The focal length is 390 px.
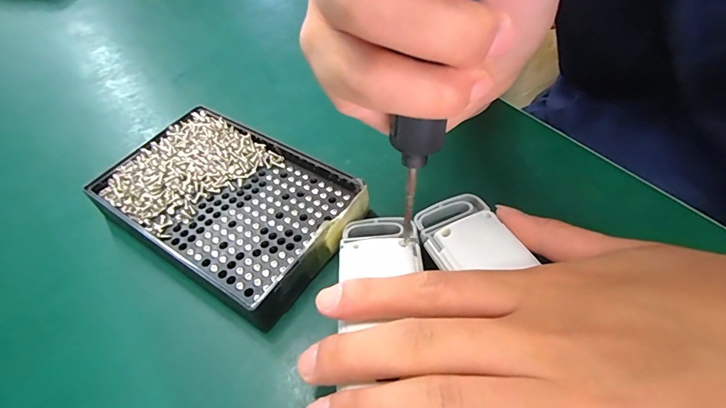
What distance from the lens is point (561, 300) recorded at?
0.128 meters

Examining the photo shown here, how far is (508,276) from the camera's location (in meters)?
0.146

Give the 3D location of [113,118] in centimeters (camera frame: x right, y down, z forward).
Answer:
(-19.0, -6.5, 29.9)

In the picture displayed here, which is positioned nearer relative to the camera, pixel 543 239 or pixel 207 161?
pixel 543 239

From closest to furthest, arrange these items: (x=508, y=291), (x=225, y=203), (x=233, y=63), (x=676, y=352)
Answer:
(x=676, y=352) → (x=508, y=291) → (x=225, y=203) → (x=233, y=63)

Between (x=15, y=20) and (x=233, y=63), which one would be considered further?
(x=15, y=20)

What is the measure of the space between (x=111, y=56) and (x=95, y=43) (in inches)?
1.51

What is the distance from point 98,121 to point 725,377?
1.212ft

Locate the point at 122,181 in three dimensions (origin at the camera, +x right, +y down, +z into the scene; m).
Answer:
(-0.140, -0.013, 0.229)

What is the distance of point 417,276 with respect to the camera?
0.154 metres

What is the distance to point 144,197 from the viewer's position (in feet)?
0.736

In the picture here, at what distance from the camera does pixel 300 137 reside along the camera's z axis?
0.909 ft

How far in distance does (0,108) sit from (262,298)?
12.00 inches

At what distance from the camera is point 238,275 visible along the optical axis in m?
0.194

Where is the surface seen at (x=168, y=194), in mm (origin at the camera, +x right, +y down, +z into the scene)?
(-112, -5, 226)

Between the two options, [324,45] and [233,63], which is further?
[233,63]

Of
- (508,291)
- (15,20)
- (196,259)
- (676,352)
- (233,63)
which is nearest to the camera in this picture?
(676,352)

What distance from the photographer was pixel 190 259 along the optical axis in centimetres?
20.2

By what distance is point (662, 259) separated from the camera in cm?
13.2

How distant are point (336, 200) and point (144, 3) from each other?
1.237 feet

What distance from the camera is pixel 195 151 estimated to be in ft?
0.786

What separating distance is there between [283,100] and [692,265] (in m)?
0.265

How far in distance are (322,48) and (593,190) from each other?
0.615 feet
